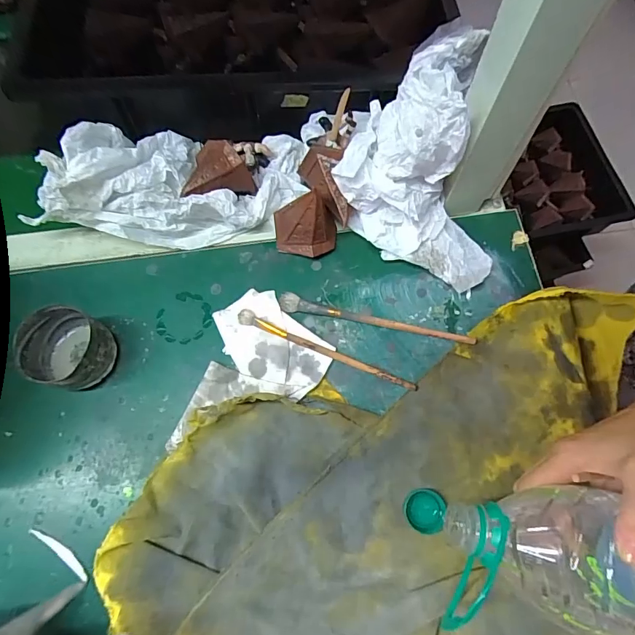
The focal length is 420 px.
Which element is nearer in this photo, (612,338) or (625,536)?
(625,536)

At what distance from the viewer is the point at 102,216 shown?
0.380 meters

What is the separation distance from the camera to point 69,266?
412mm

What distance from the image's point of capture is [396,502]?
1.113ft

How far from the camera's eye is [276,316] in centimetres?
39.1

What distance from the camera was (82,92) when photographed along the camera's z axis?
0.385 m

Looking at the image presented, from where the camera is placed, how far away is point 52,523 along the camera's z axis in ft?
1.112

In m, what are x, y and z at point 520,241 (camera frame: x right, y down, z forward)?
(0.202, -0.076, 0.417)

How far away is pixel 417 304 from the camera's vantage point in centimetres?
39.8

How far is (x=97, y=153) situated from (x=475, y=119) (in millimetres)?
325

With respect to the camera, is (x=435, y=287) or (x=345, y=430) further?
(x=435, y=287)

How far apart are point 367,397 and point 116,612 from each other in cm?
25.5

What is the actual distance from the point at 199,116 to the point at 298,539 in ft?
1.336

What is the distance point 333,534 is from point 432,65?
1.305 ft

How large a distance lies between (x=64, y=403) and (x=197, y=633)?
0.216m

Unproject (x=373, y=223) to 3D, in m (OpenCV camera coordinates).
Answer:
(0.055, -0.092, 0.407)

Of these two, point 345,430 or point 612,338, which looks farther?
point 612,338

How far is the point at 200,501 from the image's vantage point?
33.9 centimetres

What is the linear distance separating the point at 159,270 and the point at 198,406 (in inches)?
5.64

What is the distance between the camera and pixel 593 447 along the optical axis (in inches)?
11.19

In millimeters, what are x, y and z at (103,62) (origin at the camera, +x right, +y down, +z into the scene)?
(-246, -293, 479)

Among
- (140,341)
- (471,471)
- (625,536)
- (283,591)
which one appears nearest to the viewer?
(625,536)

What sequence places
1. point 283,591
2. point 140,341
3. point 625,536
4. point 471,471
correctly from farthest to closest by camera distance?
point 140,341
point 471,471
point 283,591
point 625,536
